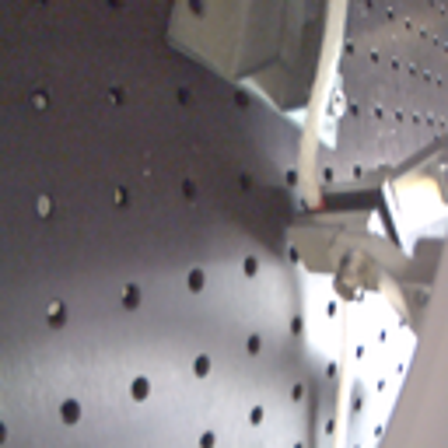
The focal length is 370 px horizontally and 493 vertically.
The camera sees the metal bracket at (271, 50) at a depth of 0.11m.
